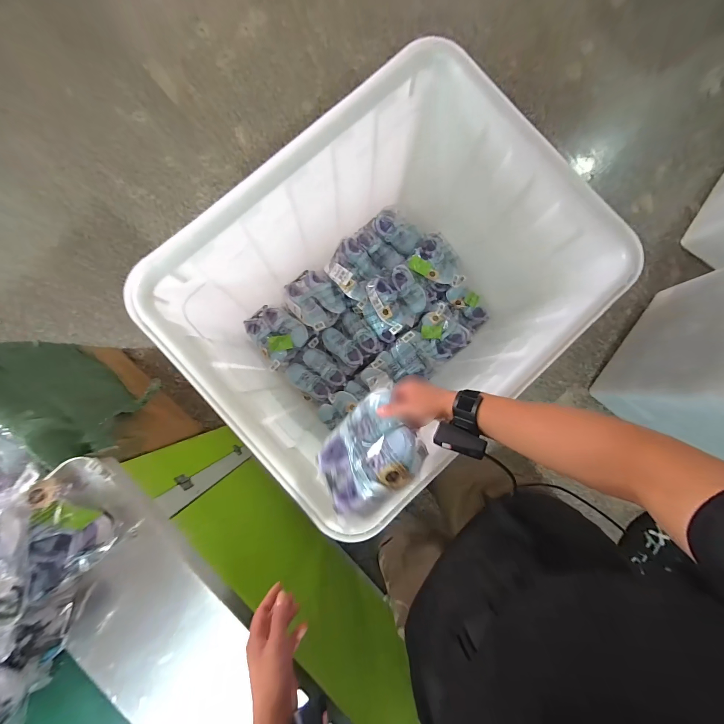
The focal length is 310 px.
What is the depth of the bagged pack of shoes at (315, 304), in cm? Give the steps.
Opposite edges: (295, 279), (335, 323)
Actual span ~ 21.3 cm
Apparent span = sqrt((335 - 295)**2 + (323 - 279)**2) = 59 px
Depth = focal length * actual span / apparent span = 310 * 21.3 / 59 = 111.9 cm
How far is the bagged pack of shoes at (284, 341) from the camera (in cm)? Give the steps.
Opposite edges: (254, 313), (296, 356)
Actual span ~ 21.4 cm
Apparent span = sqrt((296 - 254)**2 + (356 - 313)**2) = 60 px
Depth = focal length * actual span / apparent span = 310 * 21.4 / 60 = 110.6 cm
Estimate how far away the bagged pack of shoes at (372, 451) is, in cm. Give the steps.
Opposite edges: (330, 495), (416, 430)
Actual span ~ 18.4 cm
Apparent span = sqrt((416 - 330)**2 + (495 - 430)**2) = 108 px
Depth = focal length * actual span / apparent span = 310 * 18.4 / 108 = 52.8 cm
